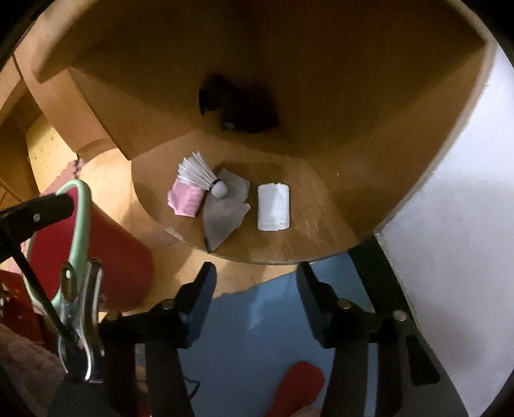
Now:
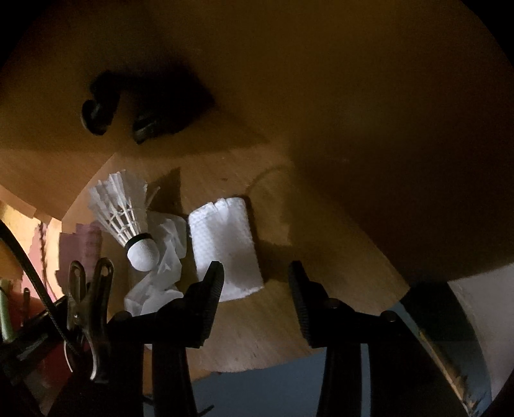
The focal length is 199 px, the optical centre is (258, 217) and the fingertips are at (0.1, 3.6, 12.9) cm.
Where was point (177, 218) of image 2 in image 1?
[247, 182]
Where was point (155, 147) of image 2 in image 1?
[236, 136]
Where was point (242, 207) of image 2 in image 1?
[287, 190]
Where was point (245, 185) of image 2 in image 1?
[290, 178]
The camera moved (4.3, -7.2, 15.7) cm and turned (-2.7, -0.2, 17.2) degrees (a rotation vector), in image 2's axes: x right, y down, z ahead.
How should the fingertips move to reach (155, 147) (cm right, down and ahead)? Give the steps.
Match in image 1: (236, 136)
Lens distortion: too large to triangulate
Depth by eye ≈ 23.5 cm
Right of the camera ≈ -14.2 cm
Down from the camera ≈ -9.7 cm
From the fingertips = (right, down, depth) - fingertips = (-14.2, -9.7, 23.5) - (0.1, 3.6, 12.9) = (-14.3, -13.3, 10.6) cm
If I closed now, would that point be between the fingertips? no
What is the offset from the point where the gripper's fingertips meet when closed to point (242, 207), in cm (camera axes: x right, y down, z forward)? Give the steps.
Match in image 1: (287, 190)
Lens distortion: small
With the camera's turn undone = (287, 190) rotated by (2.7, 0.2, -17.2) degrees = (277, 173)
Disparity in x = 277 - 242 = 35 px
Pixels from centre = 277 - 258 = 19 px
Depth = (focal length · move right - pixels from centre · move ahead) / disparity = (199 · 4.3 - 19 · 15.7) / 35 = (855.7 - 298.3) / 35 = 557.4 / 35 = 15.9 cm
Right of the camera = (x - centre x) · depth / focal length = (242 - 258) · 15.9 / 199 = -1.3 cm
Down from the camera = (y - centre y) · depth / focal length = (207 - 217) · 15.9 / 199 = -0.8 cm
From the fingertips = (right, down, depth) - fingertips = (-1.3, -0.8, 15.9) - (0.1, 3.6, 12.9) = (-1.4, -4.4, 3.0) cm
If I closed now, would that point be between the fingertips? no
